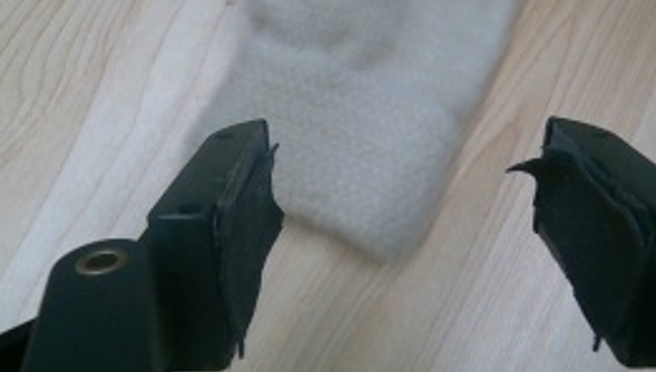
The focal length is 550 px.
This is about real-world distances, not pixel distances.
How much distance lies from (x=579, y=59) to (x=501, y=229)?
0.244ft

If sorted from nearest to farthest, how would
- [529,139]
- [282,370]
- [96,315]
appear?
[96,315]
[282,370]
[529,139]

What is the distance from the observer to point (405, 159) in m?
0.17

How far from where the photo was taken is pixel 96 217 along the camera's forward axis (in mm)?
179

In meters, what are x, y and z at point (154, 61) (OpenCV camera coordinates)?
(-0.061, -0.044, 0.196)

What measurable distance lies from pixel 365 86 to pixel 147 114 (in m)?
0.07

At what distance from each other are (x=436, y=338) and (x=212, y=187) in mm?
106

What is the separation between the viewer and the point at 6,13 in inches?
8.00

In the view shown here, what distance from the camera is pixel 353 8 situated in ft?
0.59

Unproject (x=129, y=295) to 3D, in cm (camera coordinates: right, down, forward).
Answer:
(-2.4, 1.3, 7.0)

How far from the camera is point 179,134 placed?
7.35 inches

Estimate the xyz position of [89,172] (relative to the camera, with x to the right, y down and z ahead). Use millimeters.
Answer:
(-77, -5, 184)

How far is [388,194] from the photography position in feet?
0.55

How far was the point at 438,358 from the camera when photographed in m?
0.16

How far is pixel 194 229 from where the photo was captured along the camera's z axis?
0.08 metres

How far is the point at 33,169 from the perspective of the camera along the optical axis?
0.18 meters

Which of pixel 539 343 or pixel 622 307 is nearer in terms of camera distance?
pixel 622 307

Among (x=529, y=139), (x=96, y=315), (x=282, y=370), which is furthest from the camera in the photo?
(x=529, y=139)

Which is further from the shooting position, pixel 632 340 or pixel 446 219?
pixel 446 219

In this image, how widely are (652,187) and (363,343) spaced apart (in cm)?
10.7

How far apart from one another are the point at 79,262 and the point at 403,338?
11.1 centimetres

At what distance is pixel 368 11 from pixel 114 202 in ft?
0.34

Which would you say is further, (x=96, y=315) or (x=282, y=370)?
(x=282, y=370)
